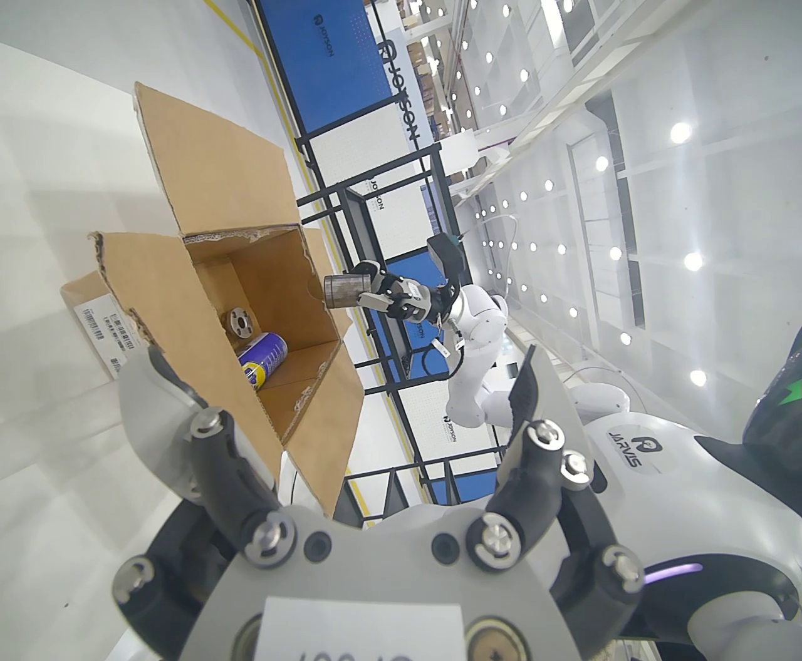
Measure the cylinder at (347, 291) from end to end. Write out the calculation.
Actual size ≈ 6.7 cm
Endpoints: (324, 291), (369, 291)
Apparent size = 369 - 324 = 45 px
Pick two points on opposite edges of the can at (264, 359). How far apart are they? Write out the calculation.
Actual size ≈ 5.9 cm
Endpoints: (248, 345), (275, 369)
Apparent size = √((275 - 248)² + (369 - 345)²) = 36 px
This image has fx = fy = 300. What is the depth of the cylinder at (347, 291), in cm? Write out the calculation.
Depth = focal length · actual size / apparent size = 300 · 6.7 / 45 = 44.7 cm
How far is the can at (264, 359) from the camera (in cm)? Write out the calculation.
Depth = focal length · actual size / apparent size = 300 · 5.9 / 36 = 49.2 cm
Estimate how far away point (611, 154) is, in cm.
406.2
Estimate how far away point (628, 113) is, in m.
3.641
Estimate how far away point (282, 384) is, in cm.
47.7
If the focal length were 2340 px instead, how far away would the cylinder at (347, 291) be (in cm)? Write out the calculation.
Depth = focal length · actual size / apparent size = 2340 · 6.7 / 45 = 348.4 cm
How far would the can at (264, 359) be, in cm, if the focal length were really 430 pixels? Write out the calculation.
Depth = focal length · actual size / apparent size = 430 · 5.9 / 36 = 70.5 cm
